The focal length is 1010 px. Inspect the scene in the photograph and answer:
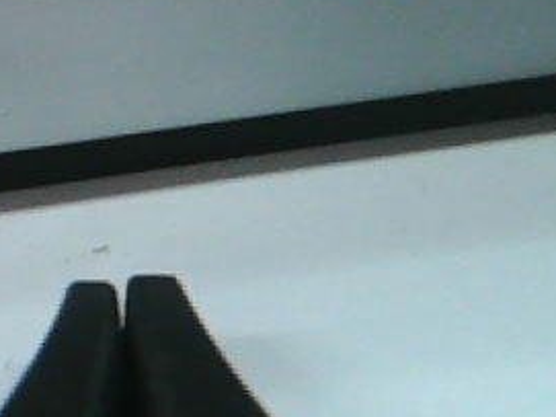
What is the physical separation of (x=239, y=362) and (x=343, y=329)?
0.015 meters

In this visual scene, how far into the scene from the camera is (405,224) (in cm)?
15.3

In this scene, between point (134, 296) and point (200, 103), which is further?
point (200, 103)

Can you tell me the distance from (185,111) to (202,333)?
0.052 m

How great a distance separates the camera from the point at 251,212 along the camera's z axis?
150mm

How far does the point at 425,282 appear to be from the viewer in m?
0.147

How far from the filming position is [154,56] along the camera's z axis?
0.472 ft

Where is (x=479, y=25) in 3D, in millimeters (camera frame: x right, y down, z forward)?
(30, -28, 155)

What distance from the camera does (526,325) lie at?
14.4cm

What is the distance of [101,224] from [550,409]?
0.065 m

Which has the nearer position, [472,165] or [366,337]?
[366,337]

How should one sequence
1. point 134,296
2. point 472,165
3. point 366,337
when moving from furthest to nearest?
point 472,165
point 366,337
point 134,296

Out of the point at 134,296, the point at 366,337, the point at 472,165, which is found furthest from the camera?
the point at 472,165

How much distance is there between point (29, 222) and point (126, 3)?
3.6cm

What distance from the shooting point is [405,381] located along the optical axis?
5.28 inches

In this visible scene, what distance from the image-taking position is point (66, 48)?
0.468 feet

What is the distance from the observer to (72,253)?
0.478ft

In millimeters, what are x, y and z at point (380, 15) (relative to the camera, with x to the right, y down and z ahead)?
(15, -29, 152)

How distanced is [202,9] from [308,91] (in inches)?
0.79

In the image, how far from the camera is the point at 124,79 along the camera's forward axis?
0.143 meters

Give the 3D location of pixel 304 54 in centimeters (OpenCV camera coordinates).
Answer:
(0.4, -2.3, 14.9)
